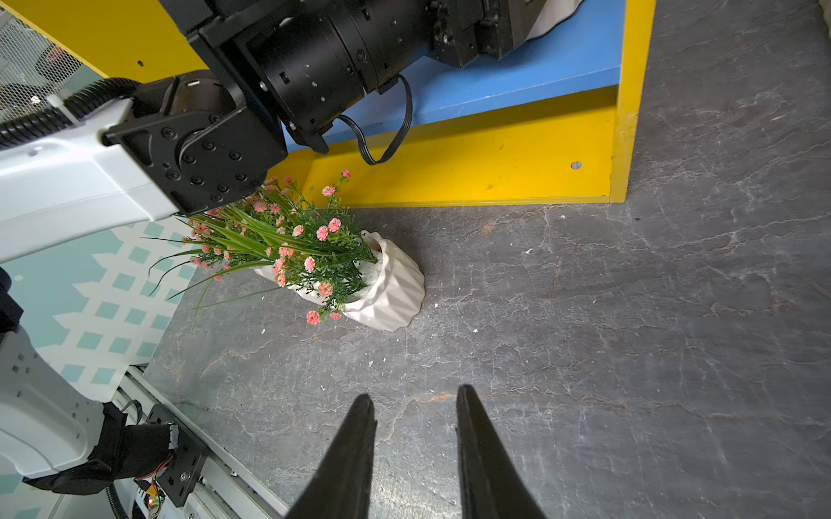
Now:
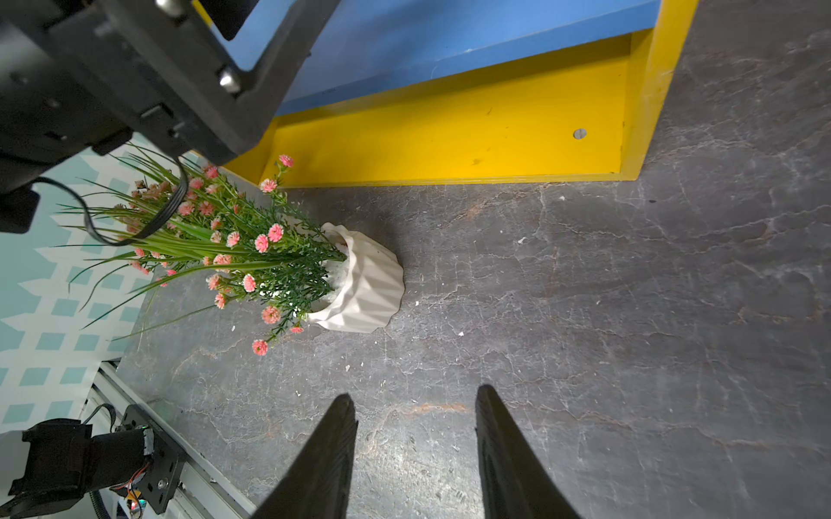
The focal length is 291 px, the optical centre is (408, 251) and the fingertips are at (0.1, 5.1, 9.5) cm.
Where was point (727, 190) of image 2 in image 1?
[698, 210]
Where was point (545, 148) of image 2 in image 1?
[547, 176]
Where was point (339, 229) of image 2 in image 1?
[374, 235]
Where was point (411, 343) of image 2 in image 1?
[430, 339]
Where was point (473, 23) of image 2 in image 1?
[491, 78]
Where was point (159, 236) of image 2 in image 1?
[225, 234]
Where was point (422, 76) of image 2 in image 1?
[451, 114]
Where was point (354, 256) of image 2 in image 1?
[386, 256]
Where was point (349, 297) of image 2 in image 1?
[381, 291]
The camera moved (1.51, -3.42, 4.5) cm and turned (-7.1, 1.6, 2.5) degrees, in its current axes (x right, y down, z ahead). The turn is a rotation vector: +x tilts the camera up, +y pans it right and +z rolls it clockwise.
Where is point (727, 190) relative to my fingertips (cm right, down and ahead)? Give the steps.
Same point in image 1: (698, 210)
Lens distortion: small
Without the rotation = (698, 210) rotated by (7.1, -1.6, -2.5) degrees = (687, 161)
Shift in x = 687 - 727 = -40 px
Pixels from centre = 687 - 408 = 279 px
Depth = (focal length · move right - pixels from centre · move ahead) / shift = (291 · 1.51 - 279 · 4.5) / (-40) = (439.41 - 1255.5) / (-40) = -816.09 / (-40) = 20.4 cm
Right of the camera ≈ 22.5 cm
Down from the camera ≈ -4.0 cm
From the fingertips = (right, down, depth) - fingertips = (22.5, -4.0, 20.4) - (0.1, 5.1, 9.5) = (22.4, -9.1, 10.9) cm
Between the fingers? no
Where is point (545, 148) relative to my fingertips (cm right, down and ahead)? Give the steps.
Same point in image 1: (547, 176)
Lens distortion: small, but non-square pixels can throw off triangulation
Estimated depth ≈ 26.2 cm
Right of the camera ≈ 12.4 cm
Down from the camera ≈ -8.6 cm
From the fingertips = (right, down, depth) - fingertips = (12.4, -8.6, 26.2) - (0.1, 5.1, 9.5) = (12.3, -13.7, 16.7) cm
Between the fingers? no
